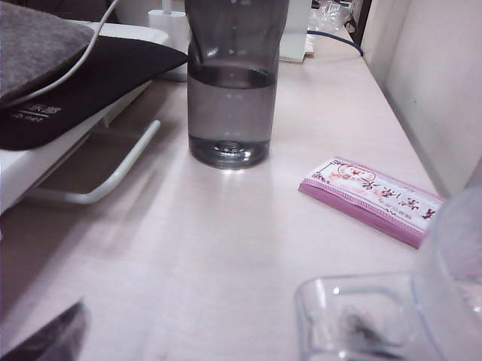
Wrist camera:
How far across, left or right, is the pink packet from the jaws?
95 millimetres right
